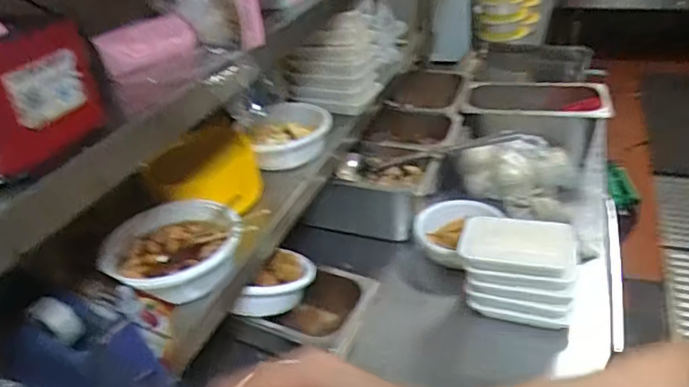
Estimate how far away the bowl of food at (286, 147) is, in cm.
92.3
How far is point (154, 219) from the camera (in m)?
0.668
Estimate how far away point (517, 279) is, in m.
0.850
